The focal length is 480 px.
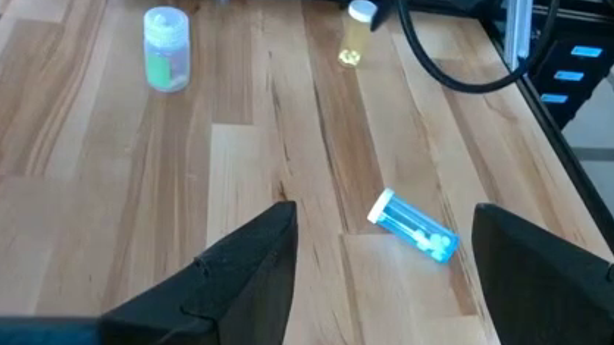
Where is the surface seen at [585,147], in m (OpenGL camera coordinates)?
(1.043, 0.092, -1.684)

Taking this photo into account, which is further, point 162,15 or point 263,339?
point 162,15

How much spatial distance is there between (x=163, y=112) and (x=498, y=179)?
0.911ft

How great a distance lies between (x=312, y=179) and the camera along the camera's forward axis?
359mm

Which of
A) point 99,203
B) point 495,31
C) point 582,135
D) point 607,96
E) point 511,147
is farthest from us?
point 607,96

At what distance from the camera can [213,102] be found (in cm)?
39.3

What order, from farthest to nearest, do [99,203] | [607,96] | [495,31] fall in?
[607,96] > [495,31] > [99,203]

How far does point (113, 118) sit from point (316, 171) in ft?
0.509

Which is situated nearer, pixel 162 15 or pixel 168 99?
pixel 162 15

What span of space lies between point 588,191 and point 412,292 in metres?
0.207

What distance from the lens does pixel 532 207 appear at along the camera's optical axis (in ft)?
1.239

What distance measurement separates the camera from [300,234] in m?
0.327

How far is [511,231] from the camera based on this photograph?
0.087 metres

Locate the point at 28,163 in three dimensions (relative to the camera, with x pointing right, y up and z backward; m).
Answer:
(-0.182, 0.006, -0.329)

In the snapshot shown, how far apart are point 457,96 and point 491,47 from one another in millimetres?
116

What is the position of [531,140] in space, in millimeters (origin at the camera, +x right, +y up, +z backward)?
(212, 30, -430)

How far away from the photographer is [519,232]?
0.281ft

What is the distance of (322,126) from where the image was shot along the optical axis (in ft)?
1.298

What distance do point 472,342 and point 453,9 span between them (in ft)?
1.306

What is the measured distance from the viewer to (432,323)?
302mm

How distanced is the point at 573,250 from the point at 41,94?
383 mm

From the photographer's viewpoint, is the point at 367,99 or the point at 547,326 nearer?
the point at 547,326

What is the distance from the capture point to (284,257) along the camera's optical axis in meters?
0.089
